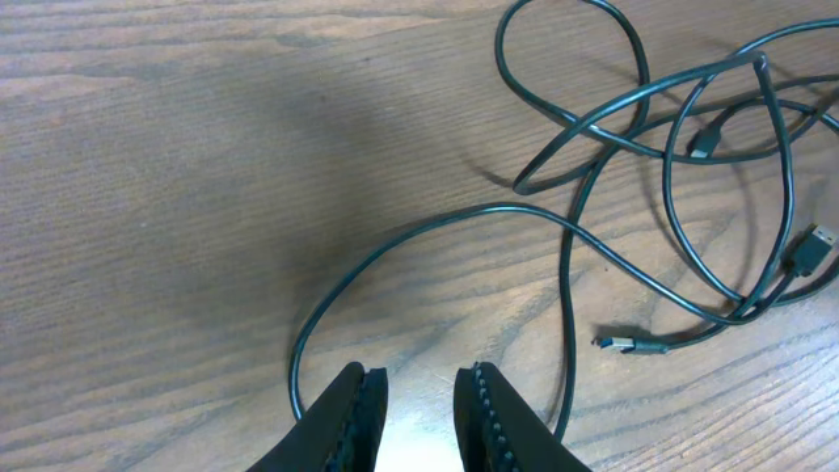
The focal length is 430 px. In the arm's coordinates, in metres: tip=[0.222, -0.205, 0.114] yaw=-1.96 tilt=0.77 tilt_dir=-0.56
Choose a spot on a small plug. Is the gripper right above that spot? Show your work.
Small plug: pixel (817, 241)
Spot straight below the gripper: (379, 376)
Error right in the image ≈ 0.267 m
Error up in the image ≈ 0.081 m
Image right, in the arm's axes = (cos(yaw), sin(yaw)) = (cos(-1.96), sin(-1.96)) = (-0.379, -0.925)
Image up, in the arm's axes = (-sin(yaw), cos(yaw)) = (0.925, -0.379)
Move = error right × image right + error up × image up = 0.267 × (-0.379, -0.925) + 0.081 × (0.925, -0.379) = (-0.026, -0.278) m
Goal = tip + move = (0.222, -0.205) + (-0.026, -0.278) = (0.196, -0.483) m
Length of the move = √((-0.026)² + (-0.278)²) = 0.279 m
Lined up (within 0.02 m)? 0.279 ≥ 0.02, so no
